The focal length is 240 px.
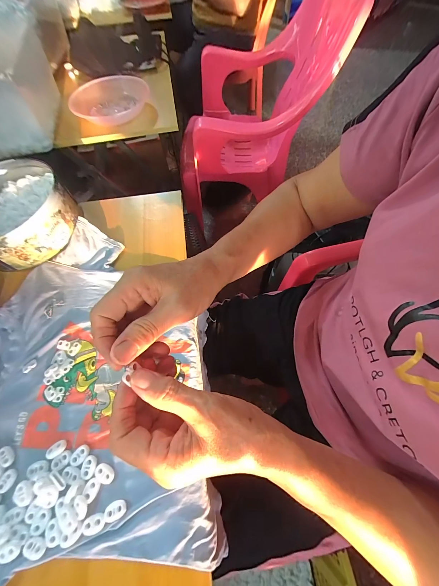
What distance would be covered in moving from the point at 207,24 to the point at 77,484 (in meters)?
1.678

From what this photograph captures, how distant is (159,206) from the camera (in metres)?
0.462

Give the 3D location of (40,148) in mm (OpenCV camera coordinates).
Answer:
(-414, -335, 549)

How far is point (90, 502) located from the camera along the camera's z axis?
0.254 m

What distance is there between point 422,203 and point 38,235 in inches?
18.91

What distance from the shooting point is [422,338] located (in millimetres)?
180

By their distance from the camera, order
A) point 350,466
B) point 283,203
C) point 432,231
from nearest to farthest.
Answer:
point 432,231 → point 350,466 → point 283,203

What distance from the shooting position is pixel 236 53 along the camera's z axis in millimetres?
822

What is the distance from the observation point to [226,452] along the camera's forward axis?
16.5 centimetres

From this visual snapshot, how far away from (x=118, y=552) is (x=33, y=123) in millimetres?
745

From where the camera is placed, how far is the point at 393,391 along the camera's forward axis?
206 millimetres

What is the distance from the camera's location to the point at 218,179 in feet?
2.725

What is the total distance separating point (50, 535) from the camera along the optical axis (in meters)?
0.242

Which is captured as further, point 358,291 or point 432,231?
point 358,291

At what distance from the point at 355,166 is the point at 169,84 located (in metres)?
0.719

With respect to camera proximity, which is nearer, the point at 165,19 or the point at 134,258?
the point at 134,258

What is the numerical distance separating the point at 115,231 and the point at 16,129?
36.7 cm

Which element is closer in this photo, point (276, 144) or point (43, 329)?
point (43, 329)

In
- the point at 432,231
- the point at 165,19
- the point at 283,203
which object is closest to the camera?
the point at 432,231

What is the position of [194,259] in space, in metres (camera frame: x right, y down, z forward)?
(-0.024, -0.031, 0.222)

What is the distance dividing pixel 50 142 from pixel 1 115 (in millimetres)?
87

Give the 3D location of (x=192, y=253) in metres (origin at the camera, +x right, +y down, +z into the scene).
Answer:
(-0.075, -0.111, 0.662)

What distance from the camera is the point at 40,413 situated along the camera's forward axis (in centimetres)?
29.9
